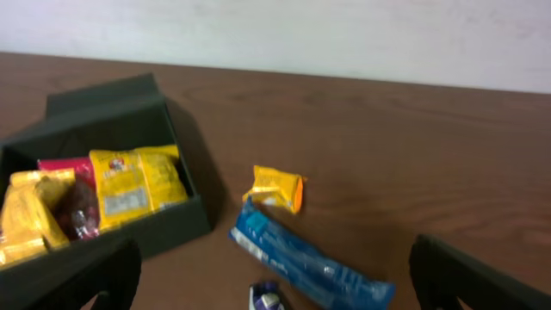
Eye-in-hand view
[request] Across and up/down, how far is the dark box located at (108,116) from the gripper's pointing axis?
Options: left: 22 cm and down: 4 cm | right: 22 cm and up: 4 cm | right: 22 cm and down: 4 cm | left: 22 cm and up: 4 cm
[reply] left: 22 cm and down: 4 cm
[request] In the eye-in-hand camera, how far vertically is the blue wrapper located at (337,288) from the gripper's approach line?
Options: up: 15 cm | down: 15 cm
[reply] down: 15 cm
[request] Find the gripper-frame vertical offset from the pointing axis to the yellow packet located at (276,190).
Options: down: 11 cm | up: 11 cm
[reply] down: 11 cm
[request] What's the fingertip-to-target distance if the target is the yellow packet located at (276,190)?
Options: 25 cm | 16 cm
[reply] 25 cm
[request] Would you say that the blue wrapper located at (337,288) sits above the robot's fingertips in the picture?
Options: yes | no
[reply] no
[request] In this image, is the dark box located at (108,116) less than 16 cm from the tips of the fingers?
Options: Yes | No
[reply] No
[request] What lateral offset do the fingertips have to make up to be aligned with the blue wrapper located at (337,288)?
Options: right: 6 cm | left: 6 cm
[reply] right: 6 cm
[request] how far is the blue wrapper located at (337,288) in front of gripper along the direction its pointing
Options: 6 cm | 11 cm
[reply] 11 cm
